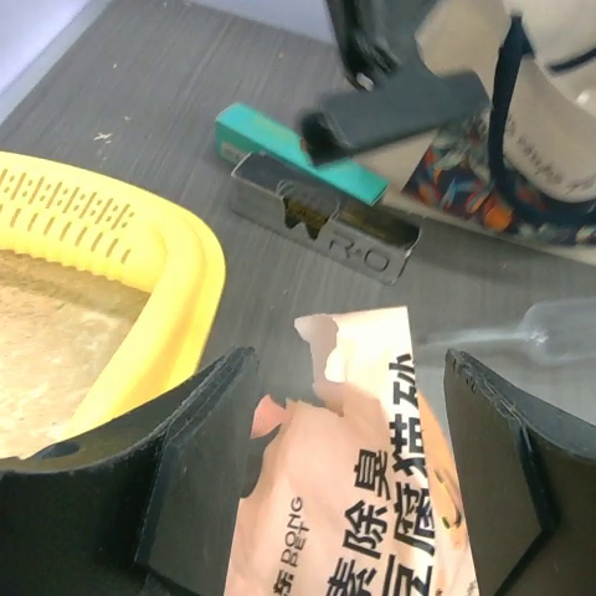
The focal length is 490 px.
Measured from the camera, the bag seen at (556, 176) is 0.395 m away.
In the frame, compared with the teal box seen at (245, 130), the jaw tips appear lower.
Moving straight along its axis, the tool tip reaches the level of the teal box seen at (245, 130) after 0.369 m.
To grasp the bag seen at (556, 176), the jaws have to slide right.
